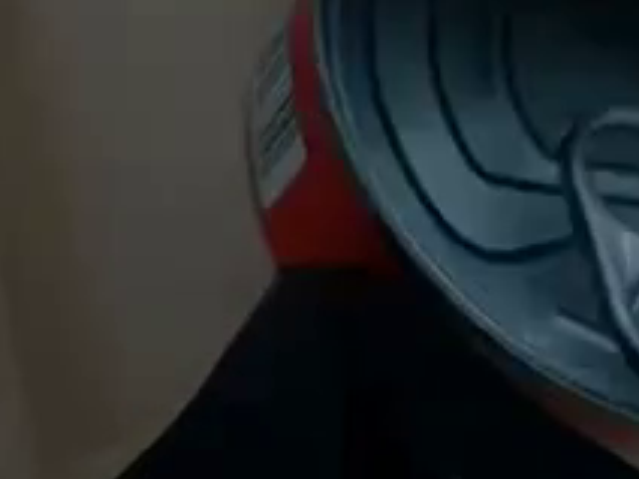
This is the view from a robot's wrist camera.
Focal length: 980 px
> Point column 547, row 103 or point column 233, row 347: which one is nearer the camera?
point column 233, row 347
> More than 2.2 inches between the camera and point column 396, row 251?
yes
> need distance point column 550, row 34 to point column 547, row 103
around 0.4 inches
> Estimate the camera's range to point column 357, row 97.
around 4.2 inches
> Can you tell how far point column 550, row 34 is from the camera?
around 4.7 inches
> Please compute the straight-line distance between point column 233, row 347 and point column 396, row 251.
around 1.1 inches
